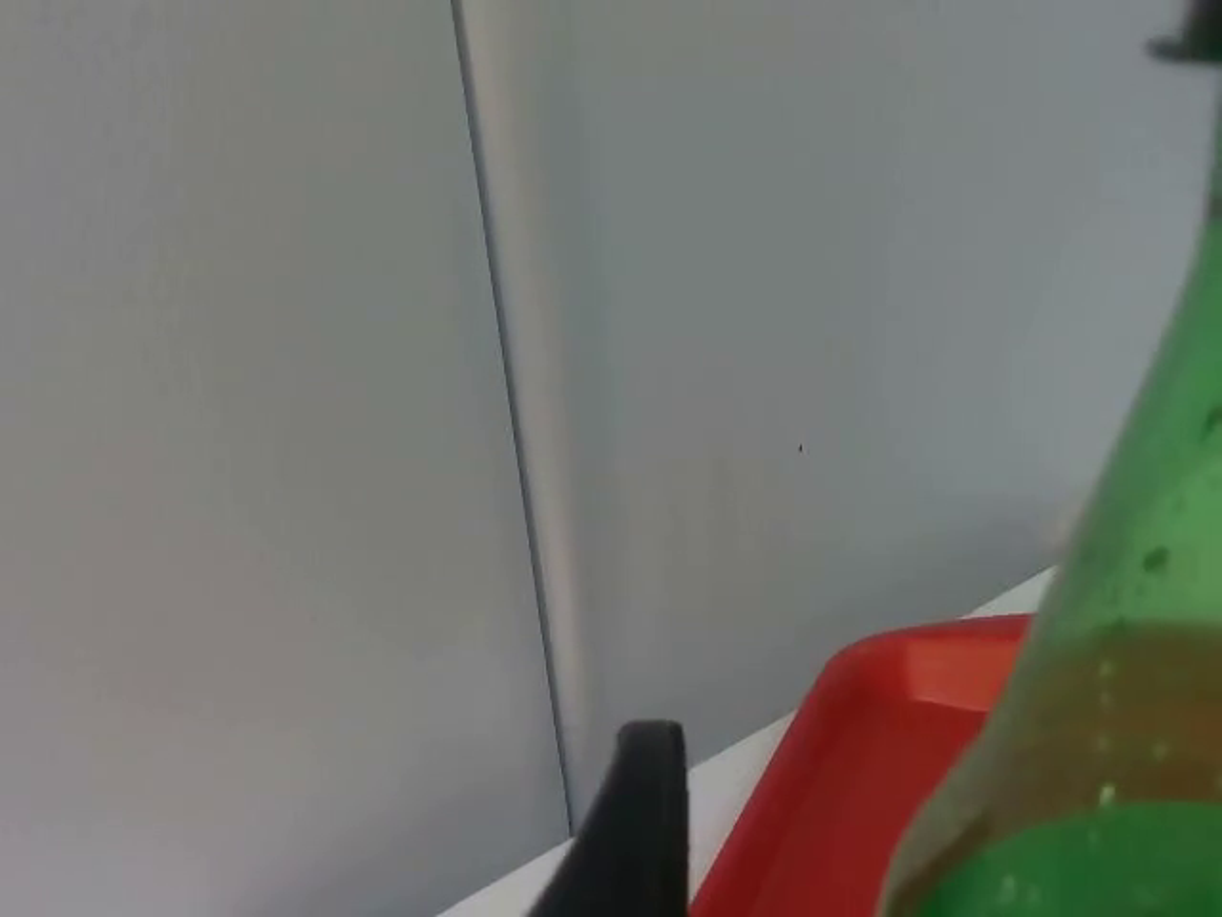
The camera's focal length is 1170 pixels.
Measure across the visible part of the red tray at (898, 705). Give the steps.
Physical size ≈ 4.2 cm
Opposite edges: (791, 726), (918, 800)
Size in pixels = sqrt((918 - 791)^2 + (800 - 726)^2) = 147 px
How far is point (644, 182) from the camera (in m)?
0.331
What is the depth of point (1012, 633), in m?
0.383
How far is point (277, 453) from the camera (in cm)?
28.7
